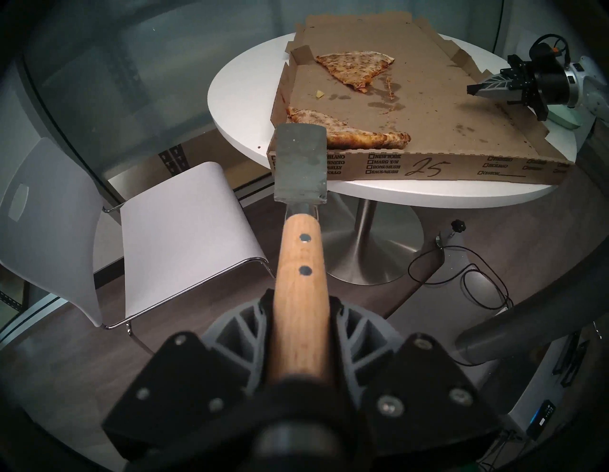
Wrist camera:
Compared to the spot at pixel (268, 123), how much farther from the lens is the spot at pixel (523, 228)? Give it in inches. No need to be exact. 26 in.
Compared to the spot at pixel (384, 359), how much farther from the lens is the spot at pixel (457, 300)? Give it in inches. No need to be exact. 29 in.
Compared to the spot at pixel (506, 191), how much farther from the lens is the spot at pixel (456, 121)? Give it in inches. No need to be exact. 3 in.
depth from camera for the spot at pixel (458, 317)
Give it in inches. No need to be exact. 30 in.
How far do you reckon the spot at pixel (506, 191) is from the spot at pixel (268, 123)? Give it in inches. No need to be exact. 14 in.
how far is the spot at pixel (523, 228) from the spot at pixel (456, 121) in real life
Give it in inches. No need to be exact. 46 in.
